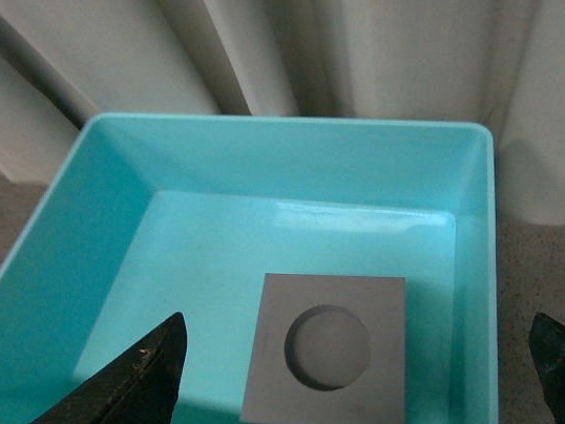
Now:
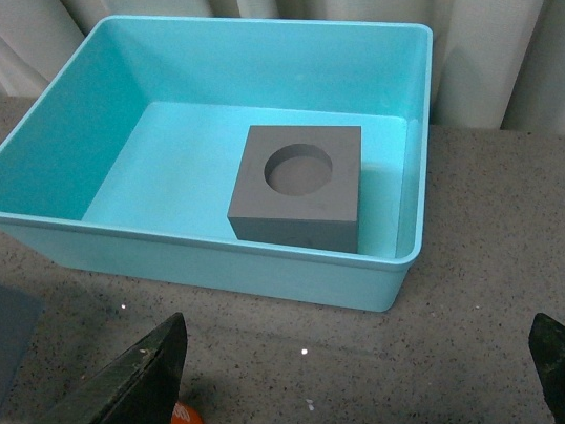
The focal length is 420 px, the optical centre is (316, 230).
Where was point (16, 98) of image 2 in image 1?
[14, 184]
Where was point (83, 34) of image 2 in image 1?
[71, 122]
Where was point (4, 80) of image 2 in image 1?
[0, 167]
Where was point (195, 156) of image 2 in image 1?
[208, 267]
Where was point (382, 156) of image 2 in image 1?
[428, 270]
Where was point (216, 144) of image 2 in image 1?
[231, 249]
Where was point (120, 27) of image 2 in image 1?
[114, 126]
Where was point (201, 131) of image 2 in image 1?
[213, 231]
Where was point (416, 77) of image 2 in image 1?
[469, 180]
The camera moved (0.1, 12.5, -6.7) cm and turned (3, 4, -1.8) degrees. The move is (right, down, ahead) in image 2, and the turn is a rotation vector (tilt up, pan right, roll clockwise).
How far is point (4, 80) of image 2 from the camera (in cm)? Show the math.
In image 1: (0, 167)
Lens distortion: small
With the camera's turn undone = (0, 167) rotated by (-3, -4, 1.8) degrees = (-44, 176)
Shift in y = 176 - 80 = 96 px
Pixels from centre = 176 - 230 = -54 px
Depth = (focal length * move down - pixels from centre * move ahead) / shift = (420 * 12.5 - (-54) * (-6.7)) / 96 = (5250 - 361.8) / 96 = 4888.2 / 96 = 50.9 cm
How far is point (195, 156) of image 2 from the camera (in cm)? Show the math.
In image 1: (208, 267)
Lens distortion: small
With the camera's turn undone = (208, 267) rotated by (-3, -4, 1.8) degrees = (174, 286)
Shift in y = 286 - 156 = 130 px
Pixels from centre = 286 - 230 = 56 px
Depth = (focal length * move down - pixels from centre * move ahead) / shift = (420 * 12.5 - 56 * (-6.7)) / 130 = (5250 - (-375.2)) / 130 = 5625.2 / 130 = 43.3 cm
